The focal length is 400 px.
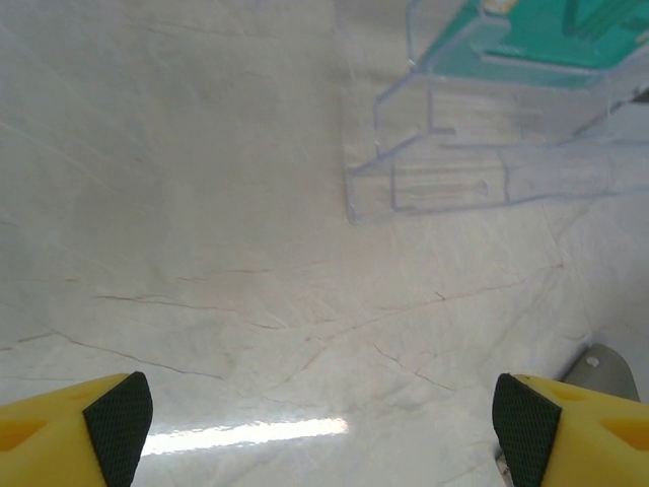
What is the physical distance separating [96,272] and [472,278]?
0.174 meters

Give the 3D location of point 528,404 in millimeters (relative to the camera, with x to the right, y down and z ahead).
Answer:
(42, 32, 79)

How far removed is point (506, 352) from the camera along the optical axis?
22.6cm

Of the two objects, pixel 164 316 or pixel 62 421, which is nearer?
pixel 62 421

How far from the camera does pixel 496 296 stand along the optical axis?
0.219 m

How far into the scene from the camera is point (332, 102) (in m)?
0.168

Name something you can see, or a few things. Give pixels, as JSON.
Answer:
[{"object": "clear-teal card", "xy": [517, 41]}]

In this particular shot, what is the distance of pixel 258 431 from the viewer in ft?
0.532

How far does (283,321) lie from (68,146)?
3.89 inches

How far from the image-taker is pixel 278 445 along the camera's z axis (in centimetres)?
16.6

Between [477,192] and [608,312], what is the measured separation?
0.493 feet

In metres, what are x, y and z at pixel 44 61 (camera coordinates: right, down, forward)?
(-0.086, -0.057, 0.123)

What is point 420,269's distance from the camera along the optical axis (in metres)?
0.195

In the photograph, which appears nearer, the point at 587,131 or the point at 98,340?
the point at 98,340

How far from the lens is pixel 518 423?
0.083 metres

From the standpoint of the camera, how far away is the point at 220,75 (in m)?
0.147

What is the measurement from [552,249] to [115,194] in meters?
0.235
